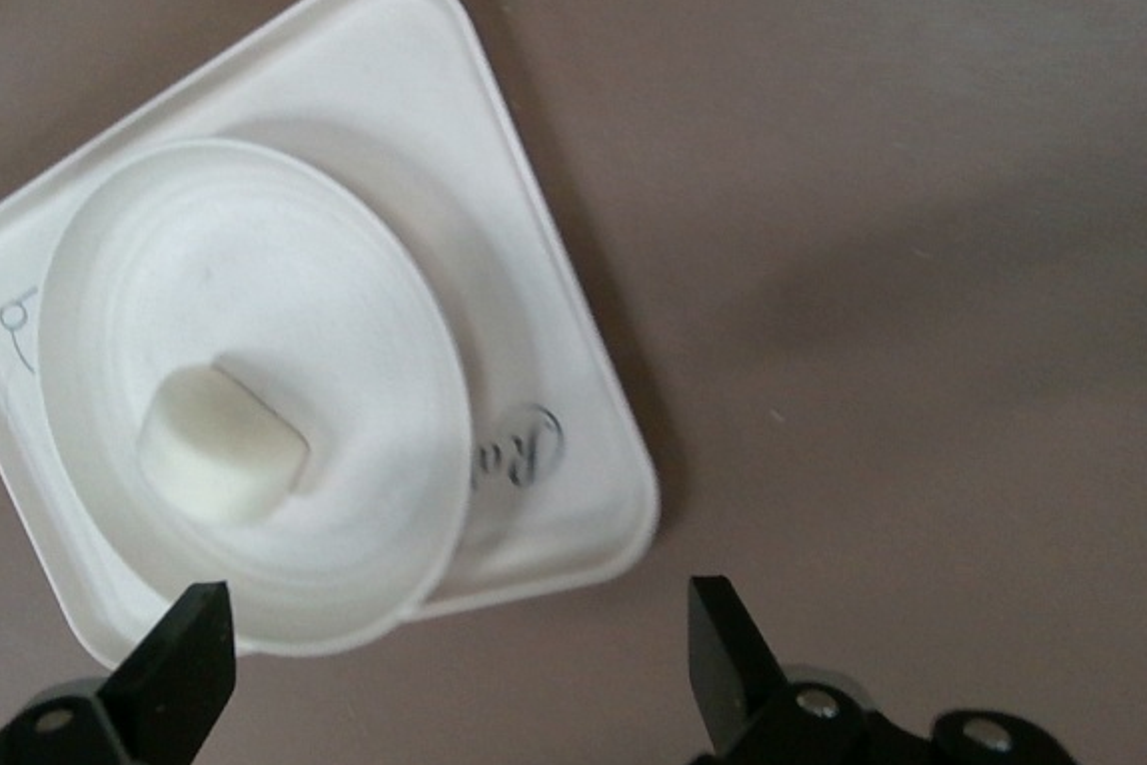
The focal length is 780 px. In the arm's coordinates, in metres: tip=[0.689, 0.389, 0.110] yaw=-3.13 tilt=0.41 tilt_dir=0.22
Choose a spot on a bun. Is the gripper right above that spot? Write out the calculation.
Bun: at (224, 442)
Where the gripper would land: (605, 423)
Error right in the image: about -0.150 m
Error up in the image: about -0.020 m
Image right, in the arm's axes = (cos(yaw), sin(yaw)) = (cos(-3.13), sin(-3.13)) = (-1.000, -0.012)
Image up, in the arm's axes = (-sin(yaw), cos(yaw)) = (0.012, -1.000)
Move = error right * image right + error up * image up = -0.150 * (-1.000, -0.012) + (-0.020) * (0.012, -1.000) = (0.150, 0.022) m
Target = tip + move = (0.689, 0.389) + (0.150, 0.022) = (0.839, 0.411) m
Distance to move = sqrt(0.150^2 + 0.022^2) = 0.152 m
Lined up (within 0.02 m)? 0.152 >= 0.02, so no
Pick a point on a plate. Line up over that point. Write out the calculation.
Plate: at (126, 268)
Where the gripper would land: (605, 423)
Error right in the image: about -0.208 m
Error up in the image: about 0.045 m
Image right, in the arm's axes = (cos(yaw), sin(yaw)) = (cos(-3.13), sin(-3.13)) = (-1.000, -0.012)
Image up, in the arm's axes = (-sin(yaw), cos(yaw)) = (0.012, -1.000)
Move = error right * image right + error up * image up = -0.208 * (-1.000, -0.012) + 0.045 * (0.012, -1.000) = (0.209, -0.043) m
Target = tip + move = (0.689, 0.389) + (0.209, -0.043) = (0.898, 0.346) m
Distance to move = sqrt(0.209^2 + (-0.043)^2) = 0.213 m
Lined up to begin with (within 0.02 m)? 0.213 >= 0.02, so no
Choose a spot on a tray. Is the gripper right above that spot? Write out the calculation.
Tray: at (368, 50)
Where the gripper would land: (605, 423)
Error right in the image: about -0.085 m
Error up in the image: about 0.126 m
Image right, in the arm's axes = (cos(yaw), sin(yaw)) = (cos(-3.13), sin(-3.13)) = (-1.000, -0.012)
Image up, in the arm's axes = (-sin(yaw), cos(yaw)) = (0.012, -1.000)
Move = error right * image right + error up * image up = -0.085 * (-1.000, -0.012) + 0.126 * (0.012, -1.000) = (0.087, -0.125) m
Target = tip + move = (0.689, 0.389) + (0.087, -0.125) = (0.776, 0.264) m
Distance to move = sqrt(0.087^2 + (-0.125)^2) = 0.152 m
Lined up (within 0.02 m)? 0.152 >= 0.02, so no
